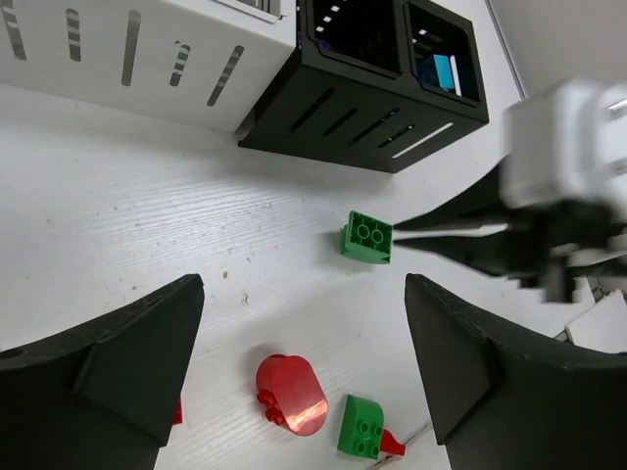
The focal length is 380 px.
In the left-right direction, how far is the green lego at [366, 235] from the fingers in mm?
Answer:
53 millimeters to the right
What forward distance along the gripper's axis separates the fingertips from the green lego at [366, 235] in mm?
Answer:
145 millimeters
